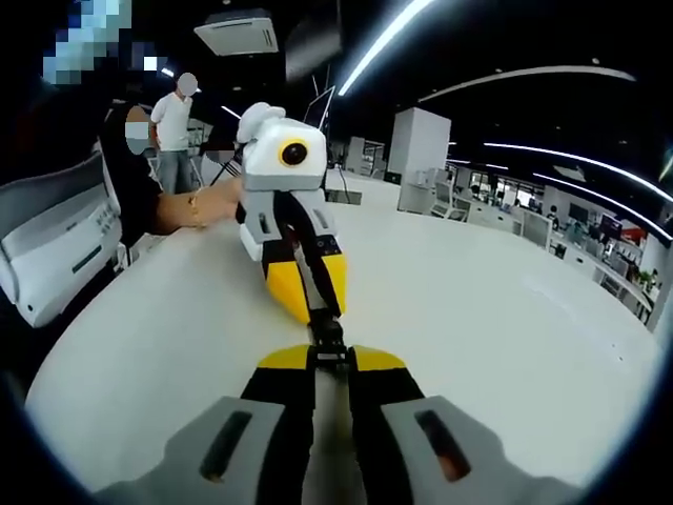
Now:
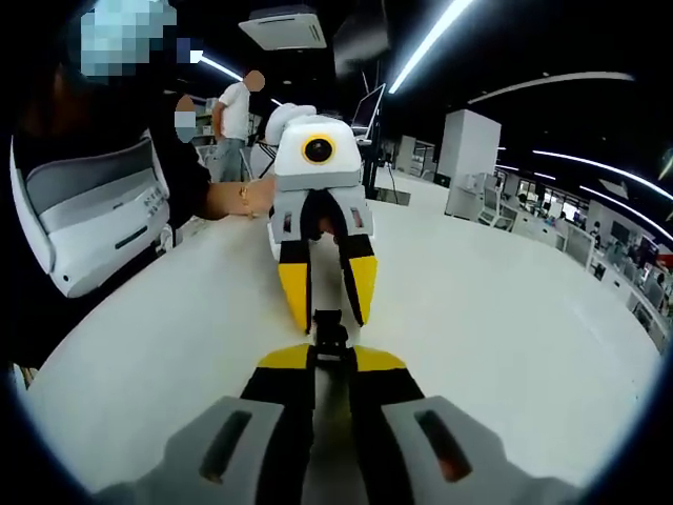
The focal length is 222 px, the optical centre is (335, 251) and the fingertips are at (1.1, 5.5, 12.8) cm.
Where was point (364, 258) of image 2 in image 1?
[334, 256]
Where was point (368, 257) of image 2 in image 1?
[337, 255]
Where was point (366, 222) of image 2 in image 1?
[330, 223]
